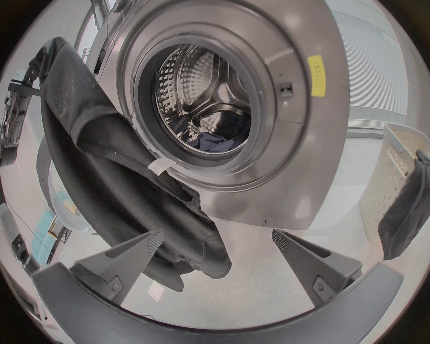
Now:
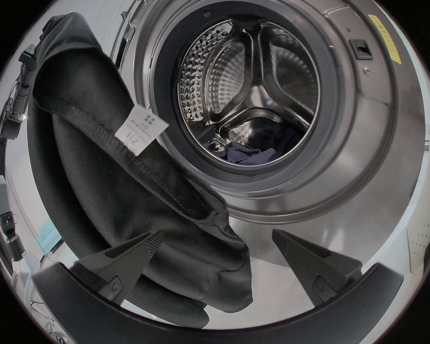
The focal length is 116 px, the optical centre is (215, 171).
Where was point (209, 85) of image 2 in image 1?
[180, 83]
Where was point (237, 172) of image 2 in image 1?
[207, 158]
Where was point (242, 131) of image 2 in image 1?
[212, 119]
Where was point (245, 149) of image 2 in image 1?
[213, 139]
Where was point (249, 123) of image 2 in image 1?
[217, 114]
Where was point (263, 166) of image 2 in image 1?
[225, 154]
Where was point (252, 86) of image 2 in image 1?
[219, 83]
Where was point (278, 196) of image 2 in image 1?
[233, 174]
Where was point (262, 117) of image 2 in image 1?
[227, 110]
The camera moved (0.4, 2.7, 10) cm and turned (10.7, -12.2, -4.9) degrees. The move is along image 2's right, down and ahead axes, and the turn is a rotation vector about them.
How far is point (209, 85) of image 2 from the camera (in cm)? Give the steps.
In image 1: (180, 83)
Lens distortion: too large to triangulate
Depth by eye ≈ 41.0 cm
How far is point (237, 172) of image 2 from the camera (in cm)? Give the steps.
In image 1: (207, 158)
Lens distortion: small
Corrected for the turn = (207, 158) rotated by (-10.7, 12.2, 4.9) degrees = (232, 180)
Disparity in y = 180 − 172 = 8 px, too small to triangulate
Depth by eye ≈ 25.6 cm
